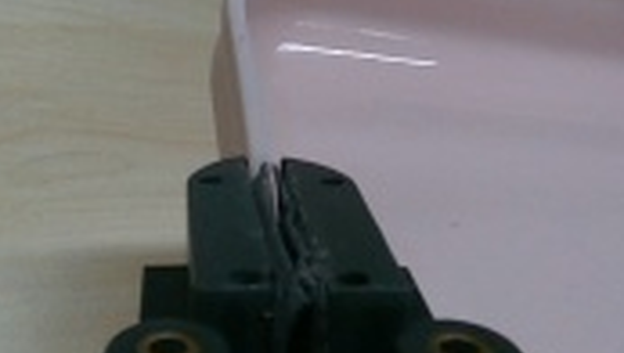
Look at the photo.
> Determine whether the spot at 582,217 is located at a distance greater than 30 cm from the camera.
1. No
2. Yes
1.
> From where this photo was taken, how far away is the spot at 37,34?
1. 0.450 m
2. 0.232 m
2.
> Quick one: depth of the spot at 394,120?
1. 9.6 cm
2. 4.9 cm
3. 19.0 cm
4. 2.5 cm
3.
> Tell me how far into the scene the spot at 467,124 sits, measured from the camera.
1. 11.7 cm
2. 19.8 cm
2.
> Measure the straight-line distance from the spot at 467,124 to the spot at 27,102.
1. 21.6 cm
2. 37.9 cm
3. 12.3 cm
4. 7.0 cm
3.
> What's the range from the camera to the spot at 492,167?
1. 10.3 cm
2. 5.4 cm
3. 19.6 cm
3.
